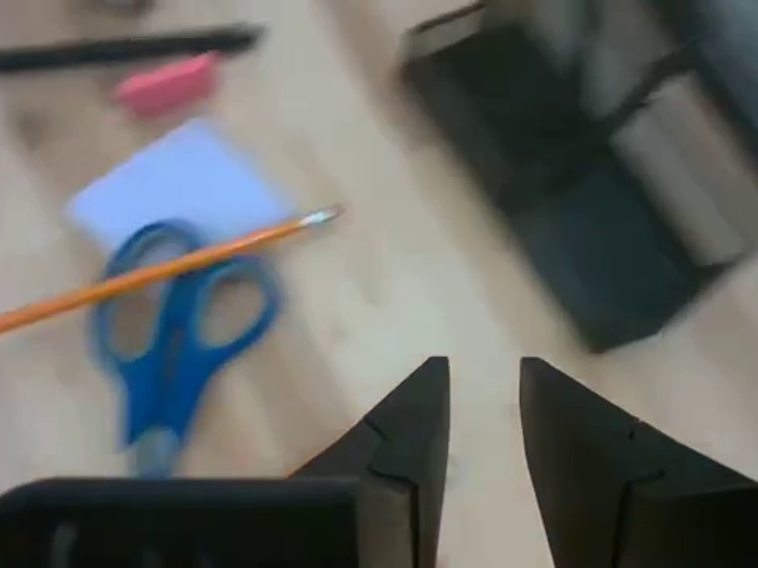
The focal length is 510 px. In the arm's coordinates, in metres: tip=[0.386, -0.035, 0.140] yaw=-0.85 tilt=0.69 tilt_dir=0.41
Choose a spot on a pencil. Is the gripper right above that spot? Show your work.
Pencil: at (81, 297)
Going straight down, the gripper lands at: (380, 412)
Gap right in the picture ≈ -0.131 m
Gap up in the picture ≈ 0.043 m
Picture right, in the arm's axes = (cos(yaw), sin(yaw)) = (cos(-0.85), sin(-0.85)) = (0.660, -0.751)
Picture up, in the arm's axes = (-sin(yaw), cos(yaw)) = (0.751, 0.660)
Move = gap right · picture right + gap up · picture up = -0.131 · (0.660, -0.751) + 0.043 · (0.751, 0.660) = (-0.054, 0.127) m
Target = tip + move = (0.386, -0.035) + (-0.054, 0.127) = (0.332, 0.092) m
Distance to move = √((-0.054)² + 0.127²) = 0.138 m
Lined up (within 0.02 m)? 0.138 ≥ 0.02, so no
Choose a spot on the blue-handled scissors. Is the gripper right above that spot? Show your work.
Blue-handled scissors: at (166, 373)
Going straight down, the gripper lands at: (380, 412)
Gap right in the picture ≈ -0.097 m
Gap up in the picture ≈ 0.015 m
Picture right, in the arm's axes = (cos(yaw), sin(yaw)) = (cos(-0.85), sin(-0.85)) = (0.660, -0.751)
Picture up, in the arm's axes = (-sin(yaw), cos(yaw)) = (0.751, 0.660)
Move = gap right · picture right + gap up · picture up = -0.097 · (0.660, -0.751) + 0.015 · (0.751, 0.660) = (-0.053, 0.083) m
Target = tip + move = (0.386, -0.035) + (-0.053, 0.083) = (0.333, 0.048) m
Distance to move = √((-0.053)² + 0.083²) = 0.098 m
Lined up (within 0.02 m)? 0.098 ≥ 0.02, so no
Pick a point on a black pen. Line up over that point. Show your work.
Black pen: at (225, 40)
Going straight down, the gripper lands at: (380, 412)
Gap right in the picture ≈ -0.096 m
Gap up in the picture ≈ 0.201 m
Picture right, in the arm's axes = (cos(yaw), sin(yaw)) = (cos(-0.85), sin(-0.85)) = (0.660, -0.751)
Picture up, in the arm's axes = (-sin(yaw), cos(yaw)) = (0.751, 0.660)
Move = gap right · picture right + gap up · picture up = -0.096 · (0.660, -0.751) + 0.201 · (0.751, 0.660) = (0.088, 0.205) m
Target = tip + move = (0.386, -0.035) + (0.088, 0.205) = (0.474, 0.170) m
Distance to move = √(0.088² + 0.205²) = 0.223 m
Already lined up (within 0.02 m)? 0.223 ≥ 0.02, so no
